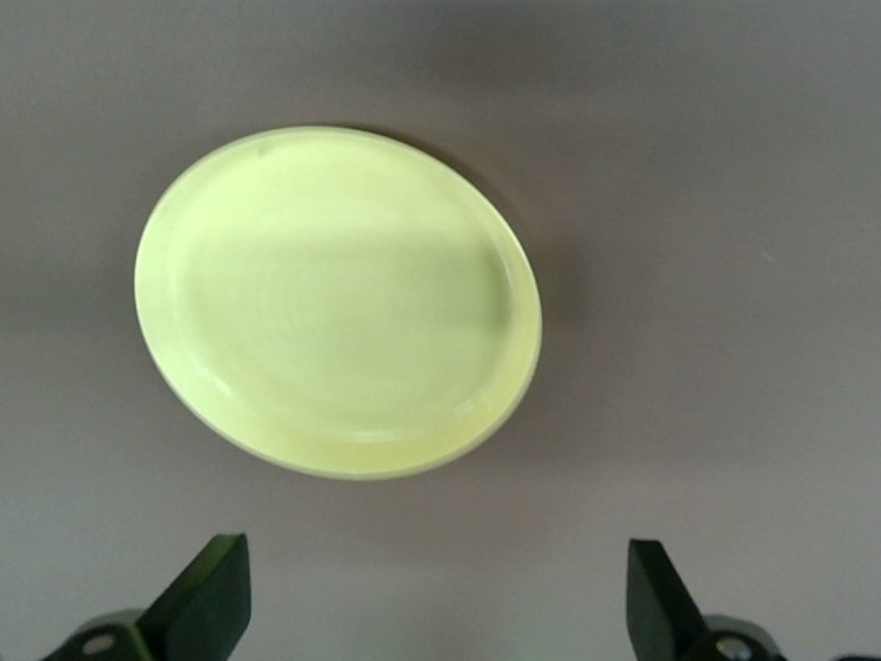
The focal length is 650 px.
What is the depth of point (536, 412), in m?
0.343
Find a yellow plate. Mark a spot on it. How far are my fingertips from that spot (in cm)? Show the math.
Where the fingertips would meet: pixel (443, 552), depth ≈ 16.4 cm
Yellow plate: pixel (339, 308), depth ≈ 30.9 cm
Ahead = object depth - fingertip depth = 30.9 - 16.4 = 14.5 cm
Right of the fingertips ≈ -5.9 cm
Down from the fingertips ≈ -6.5 cm
Straight-line distance = sqrt(ahead^2 + right^2 + down^2) = sqrt(14.5^2 + (-5.9)^2 + (-6.5)^2) = 17.0 cm
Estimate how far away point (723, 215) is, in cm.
28.7
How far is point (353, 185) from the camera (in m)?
0.278
